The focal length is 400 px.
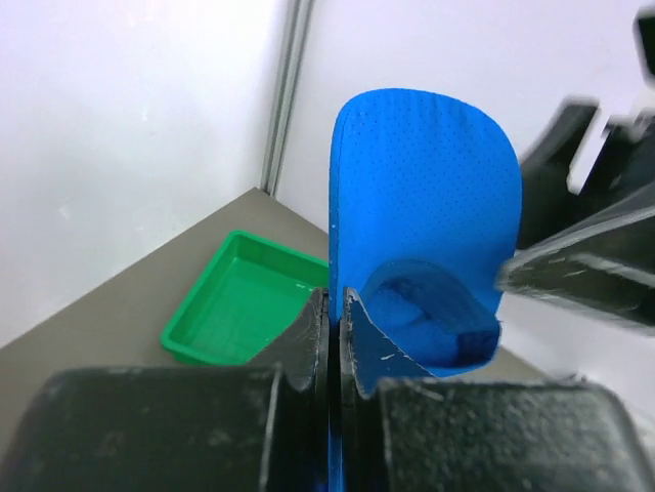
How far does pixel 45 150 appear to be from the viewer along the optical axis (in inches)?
17.20

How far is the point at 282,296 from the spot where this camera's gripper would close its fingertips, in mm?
564

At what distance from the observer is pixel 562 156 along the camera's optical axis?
0.775 feet

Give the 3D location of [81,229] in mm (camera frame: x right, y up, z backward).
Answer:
(-343, 24, -541)

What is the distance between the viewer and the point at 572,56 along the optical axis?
50.5cm

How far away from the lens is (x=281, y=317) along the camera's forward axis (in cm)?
67.3

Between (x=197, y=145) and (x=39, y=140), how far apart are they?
0.247 m

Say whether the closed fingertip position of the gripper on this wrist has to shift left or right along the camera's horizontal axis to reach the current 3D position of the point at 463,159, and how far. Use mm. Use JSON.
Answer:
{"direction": "right", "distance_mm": 60}

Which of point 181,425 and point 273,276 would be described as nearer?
point 181,425

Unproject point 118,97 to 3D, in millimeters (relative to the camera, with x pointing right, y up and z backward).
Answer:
(-259, 179, -478)

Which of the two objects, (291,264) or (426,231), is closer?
(426,231)

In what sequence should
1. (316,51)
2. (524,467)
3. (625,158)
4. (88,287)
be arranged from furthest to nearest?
(316,51) → (88,287) → (625,158) → (524,467)

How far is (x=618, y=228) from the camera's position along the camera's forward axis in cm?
16.9

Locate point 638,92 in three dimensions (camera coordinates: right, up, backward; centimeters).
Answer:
(37.8, 19.0, -49.0)

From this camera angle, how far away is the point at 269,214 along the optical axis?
0.839 metres

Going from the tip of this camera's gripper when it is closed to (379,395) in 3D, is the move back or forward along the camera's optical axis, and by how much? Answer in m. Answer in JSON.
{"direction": "back", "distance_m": 0.114}

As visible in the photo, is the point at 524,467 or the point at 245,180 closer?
the point at 524,467

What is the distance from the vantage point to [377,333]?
0.325 feet

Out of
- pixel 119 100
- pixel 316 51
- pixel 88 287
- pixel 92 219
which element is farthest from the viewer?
pixel 316 51

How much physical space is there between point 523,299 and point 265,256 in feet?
1.546

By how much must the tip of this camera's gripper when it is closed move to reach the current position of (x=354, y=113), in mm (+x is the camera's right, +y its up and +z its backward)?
(7, 67, 5)

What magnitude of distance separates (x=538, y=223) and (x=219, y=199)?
0.655 meters

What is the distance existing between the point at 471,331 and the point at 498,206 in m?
0.075

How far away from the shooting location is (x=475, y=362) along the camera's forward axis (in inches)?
9.32

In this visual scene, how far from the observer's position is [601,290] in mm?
179

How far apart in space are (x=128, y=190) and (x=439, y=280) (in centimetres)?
51.5

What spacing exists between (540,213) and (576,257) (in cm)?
8.0
